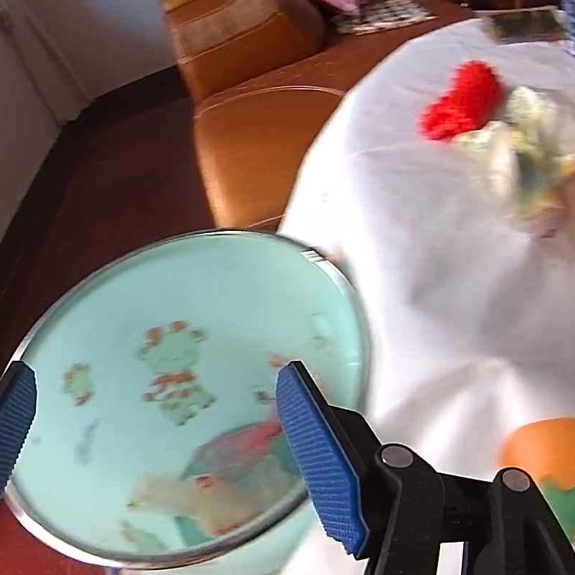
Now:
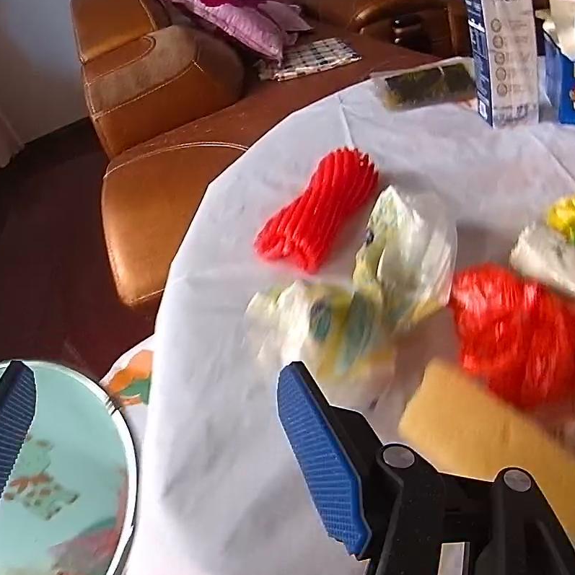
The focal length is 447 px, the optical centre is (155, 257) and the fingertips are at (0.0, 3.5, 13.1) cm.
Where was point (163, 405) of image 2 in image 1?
[378, 240]
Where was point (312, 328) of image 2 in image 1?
[511, 163]
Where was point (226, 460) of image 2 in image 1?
[456, 273]
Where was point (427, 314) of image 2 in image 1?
[570, 172]
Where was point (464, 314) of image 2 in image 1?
out of view
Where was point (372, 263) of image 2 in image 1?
[524, 135]
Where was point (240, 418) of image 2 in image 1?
[455, 243]
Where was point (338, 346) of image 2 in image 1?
[518, 187]
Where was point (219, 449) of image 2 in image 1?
[445, 266]
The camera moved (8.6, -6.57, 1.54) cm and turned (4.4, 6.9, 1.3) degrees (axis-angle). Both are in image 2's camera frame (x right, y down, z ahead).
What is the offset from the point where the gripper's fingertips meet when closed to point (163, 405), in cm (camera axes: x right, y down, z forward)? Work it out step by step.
Match in image 1: (378, 240)
Lens distortion: too large to triangulate
Depth by eye ≈ 20.7 cm
Right of the camera ≈ 0.4 cm
Down from the camera ≈ 7.1 cm
Offset = (right, down, depth) − fingertips = (0.4, 7.1, 20.7) − (0.0, 3.5, 13.1) = (0.4, 3.6, 7.6) cm
Would the fingertips close on that exact spot? no
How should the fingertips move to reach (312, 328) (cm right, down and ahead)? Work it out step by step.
Match in image 1: (511, 163)
Lens distortion: too large to triangulate
Depth by eye ≈ 16.4 cm
Right of the camera ≈ 6.1 cm
Down from the camera ≈ 2.8 cm
Offset = (right, down, depth) − fingertips = (6.1, 2.8, 16.4) − (0.0, 3.5, 13.1) = (6.1, -0.7, 3.3) cm
Would the fingertips close on that exact spot? no
